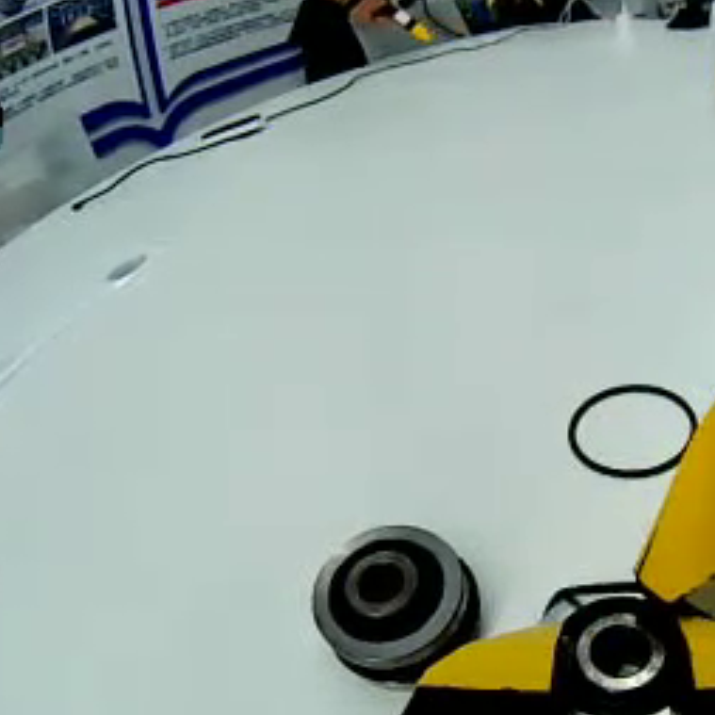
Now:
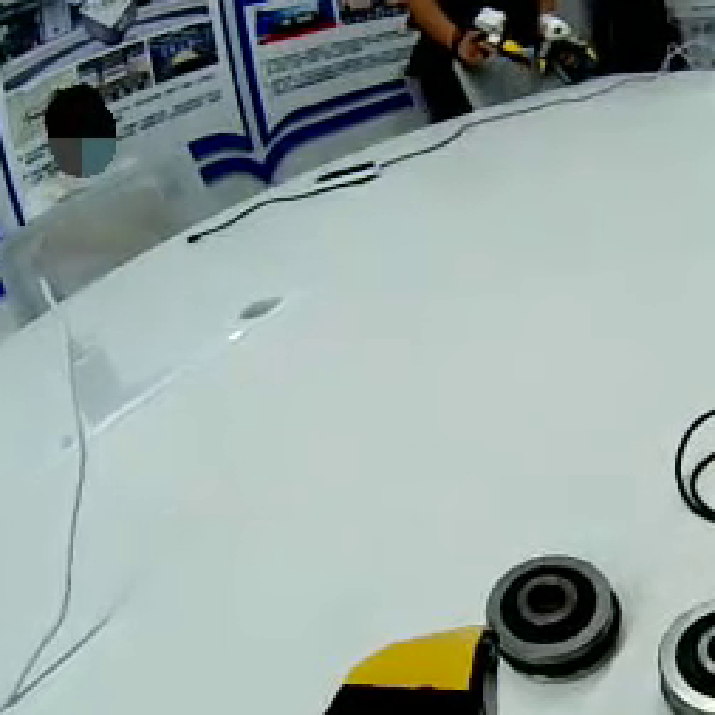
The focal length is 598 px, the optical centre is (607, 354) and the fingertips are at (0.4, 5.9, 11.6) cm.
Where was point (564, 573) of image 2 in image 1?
[404, 548]
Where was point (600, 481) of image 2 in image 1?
[473, 443]
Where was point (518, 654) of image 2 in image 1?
[354, 656]
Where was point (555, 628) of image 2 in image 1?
[392, 621]
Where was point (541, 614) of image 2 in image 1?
[374, 603]
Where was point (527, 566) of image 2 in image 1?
[361, 541]
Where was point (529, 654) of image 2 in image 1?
[367, 657]
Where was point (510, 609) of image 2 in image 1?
[338, 597]
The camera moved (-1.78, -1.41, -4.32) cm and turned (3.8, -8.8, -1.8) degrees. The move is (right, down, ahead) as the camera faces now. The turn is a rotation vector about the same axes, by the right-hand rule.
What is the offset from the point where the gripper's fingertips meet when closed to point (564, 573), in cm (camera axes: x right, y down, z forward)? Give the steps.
Same point in image 1: (404, 548)
Lens distortion: too large to triangulate
Depth by eye ≈ 19.1 cm
Right of the camera ≈ -1.5 cm
Down from the camera ≈ 7.4 cm
From the fingertips = (right, down, depth) − fingertips = (-1.5, 7.4, 19.1) − (0.4, 5.9, 11.6) = (-1.9, 1.5, 7.5) cm
Would closing now pinch that exact spot? no
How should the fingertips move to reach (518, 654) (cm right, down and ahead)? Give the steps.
Same point in image 1: (354, 656)
Lens distortion: too large to triangulate
Depth by eye ≈ 16.6 cm
Right of the camera ≈ -2.7 cm
Down from the camera ≈ 9.2 cm
From the fingertips = (right, down, depth) − fingertips = (-2.7, 9.2, 16.6) − (0.4, 5.9, 11.6) = (-3.1, 3.3, 5.0) cm
Would closing now pinch that exact spot? no
